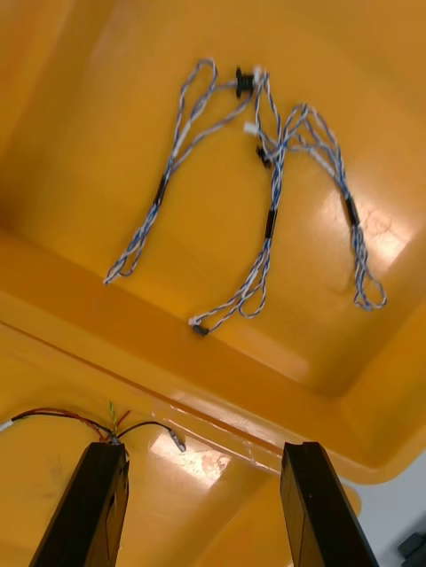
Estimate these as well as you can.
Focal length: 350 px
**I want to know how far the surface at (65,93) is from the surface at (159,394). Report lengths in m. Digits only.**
0.181

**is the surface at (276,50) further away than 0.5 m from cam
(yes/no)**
No

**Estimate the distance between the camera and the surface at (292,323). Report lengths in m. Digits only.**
0.264

